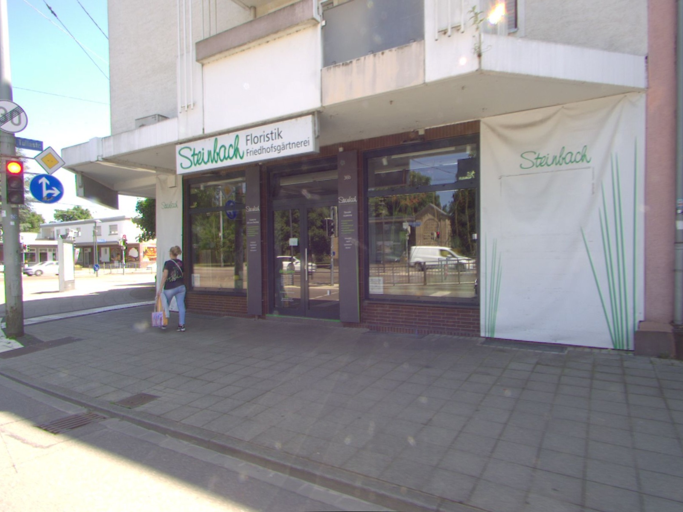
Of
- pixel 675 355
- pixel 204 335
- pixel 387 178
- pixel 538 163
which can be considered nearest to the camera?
pixel 675 355

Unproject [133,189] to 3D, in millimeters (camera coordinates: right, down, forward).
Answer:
(-5684, -1746, 11617)

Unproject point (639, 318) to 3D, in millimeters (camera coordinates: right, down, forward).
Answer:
(3886, 791, 5363)

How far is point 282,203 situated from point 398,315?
3.31m

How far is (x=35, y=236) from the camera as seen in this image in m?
70.1

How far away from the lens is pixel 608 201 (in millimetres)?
5542

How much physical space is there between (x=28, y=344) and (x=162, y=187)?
4.44m

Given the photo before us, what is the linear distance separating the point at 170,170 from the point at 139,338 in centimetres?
424

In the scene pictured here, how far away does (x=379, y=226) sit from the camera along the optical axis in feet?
27.1

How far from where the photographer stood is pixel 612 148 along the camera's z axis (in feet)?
18.1

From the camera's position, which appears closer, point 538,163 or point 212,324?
point 538,163

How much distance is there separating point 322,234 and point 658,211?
35.1 ft

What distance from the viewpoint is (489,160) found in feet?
20.8

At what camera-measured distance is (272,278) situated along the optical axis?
8.74 metres

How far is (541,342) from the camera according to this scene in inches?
235

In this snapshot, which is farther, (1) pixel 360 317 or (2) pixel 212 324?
(2) pixel 212 324

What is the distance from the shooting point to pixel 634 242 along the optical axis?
538 centimetres

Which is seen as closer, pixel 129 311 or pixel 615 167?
pixel 615 167

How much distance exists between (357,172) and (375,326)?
8.72 feet

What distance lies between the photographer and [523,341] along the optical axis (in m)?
6.09

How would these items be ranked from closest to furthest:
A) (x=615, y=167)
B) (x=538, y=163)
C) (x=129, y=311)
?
(x=615, y=167) → (x=538, y=163) → (x=129, y=311)

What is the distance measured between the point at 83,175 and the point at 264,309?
5.42 metres

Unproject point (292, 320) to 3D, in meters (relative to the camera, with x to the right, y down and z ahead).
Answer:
(-0.97, 1.24, 8.34)
